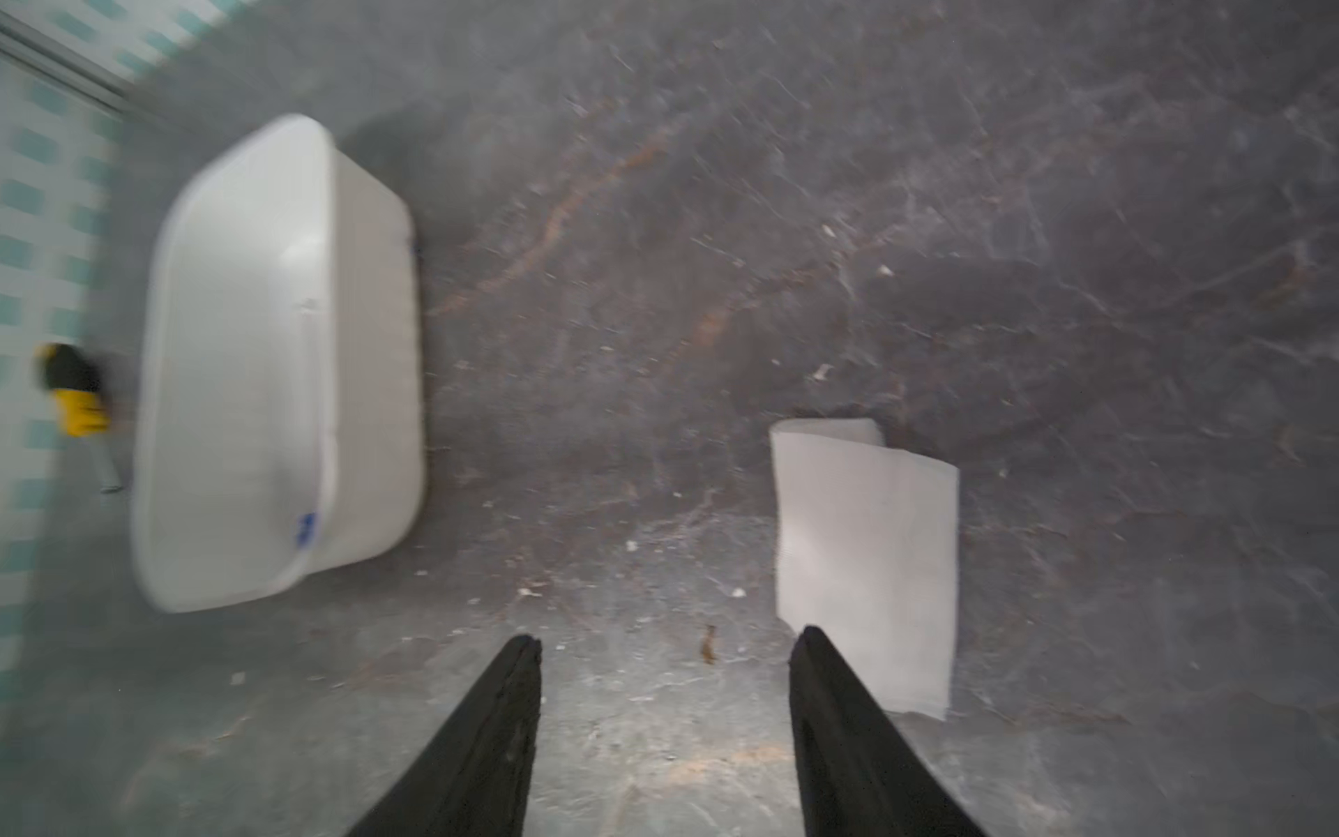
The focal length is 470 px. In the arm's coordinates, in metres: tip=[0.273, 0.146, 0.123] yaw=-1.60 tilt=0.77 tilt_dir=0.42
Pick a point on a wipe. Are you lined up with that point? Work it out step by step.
Wipe: at (866, 559)
Where the gripper would land, going straight down: (764, 591)
Gap right in the picture ≈ 0.041 m
Gap up in the picture ≈ 0.014 m
Picture right, in the arm's axes = (cos(yaw), sin(yaw)) = (cos(-1.60), sin(-1.60)) = (-0.029, -1.000)
Picture up, in the arm's axes = (-sin(yaw), cos(yaw)) = (1.000, -0.029)
Move = gap right * picture right + gap up * picture up = 0.041 * (-0.029, -1.000) + 0.014 * (1.000, -0.029) = (0.013, -0.041) m
Goal = tip + move = (0.273, 0.146) + (0.013, -0.041) = (0.286, 0.105) m
Length of the move = sqrt(0.013^2 + (-0.041)^2) = 0.043 m
Lined up (within 0.02 m)? 0.043 >= 0.02, so no
